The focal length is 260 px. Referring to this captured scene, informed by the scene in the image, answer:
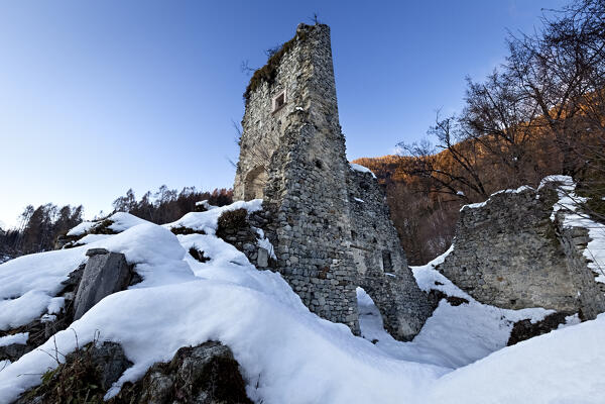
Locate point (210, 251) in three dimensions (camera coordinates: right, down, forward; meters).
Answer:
(-1.77, 0.96, 4.96)

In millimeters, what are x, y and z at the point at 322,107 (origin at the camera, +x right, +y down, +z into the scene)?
(652, -3125, 8547)

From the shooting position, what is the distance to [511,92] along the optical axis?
7570mm

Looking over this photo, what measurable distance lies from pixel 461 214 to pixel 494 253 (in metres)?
1.97

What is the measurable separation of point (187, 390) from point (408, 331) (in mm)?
8677

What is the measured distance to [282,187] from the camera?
6.80m

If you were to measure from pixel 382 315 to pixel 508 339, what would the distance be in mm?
3797

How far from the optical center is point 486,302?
944 centimetres

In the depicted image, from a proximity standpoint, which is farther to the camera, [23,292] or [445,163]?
[445,163]

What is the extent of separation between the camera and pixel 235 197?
35.3ft

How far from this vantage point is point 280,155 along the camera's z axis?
24.1ft

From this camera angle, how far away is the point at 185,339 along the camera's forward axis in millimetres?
2287

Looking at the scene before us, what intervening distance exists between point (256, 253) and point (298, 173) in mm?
2599

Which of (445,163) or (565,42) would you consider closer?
(565,42)

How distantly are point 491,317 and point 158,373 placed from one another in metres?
10.7

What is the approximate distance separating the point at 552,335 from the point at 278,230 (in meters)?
4.91

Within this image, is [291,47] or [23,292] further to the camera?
[291,47]

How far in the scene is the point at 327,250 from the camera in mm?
6934

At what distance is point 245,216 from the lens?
589 cm

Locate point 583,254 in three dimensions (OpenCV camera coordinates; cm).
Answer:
(693, 128, 637)

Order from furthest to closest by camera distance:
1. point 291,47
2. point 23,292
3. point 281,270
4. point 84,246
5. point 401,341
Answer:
point 291,47 > point 401,341 > point 281,270 > point 84,246 > point 23,292

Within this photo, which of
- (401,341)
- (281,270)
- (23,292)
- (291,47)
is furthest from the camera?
(291,47)

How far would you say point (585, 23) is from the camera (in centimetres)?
336
